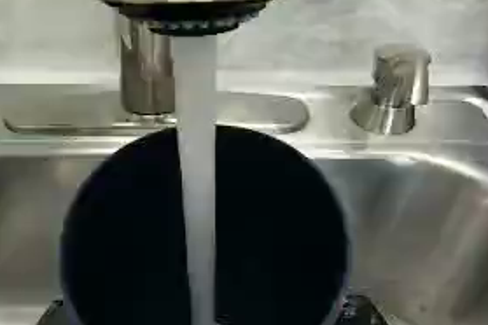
Input: If the image is read out row by row starting from the top, is the cup reached after the faucet?
Output: Yes.
Input: If the robot must leave behind whichever item appears nearer the top of the photo, which of the cup or the faucet does it take?
Output: The cup.
Input: With equal real widths, which would appear narrower in the image: the faucet or the cup?
Output: The faucet.
Input: Would it be a mistake to say the cup is farther from the camera than the faucet?
Output: Yes.
Input: Does moving the faucet rightward, as the camera sees it, eat into the gap between it and the cup?
Output: No.
Input: Someone meant to say 'the right one' of the cup and the faucet, as the camera sees them, but said 'the left one' by mistake. Which did they intend, the cup or the faucet?
Output: The faucet.
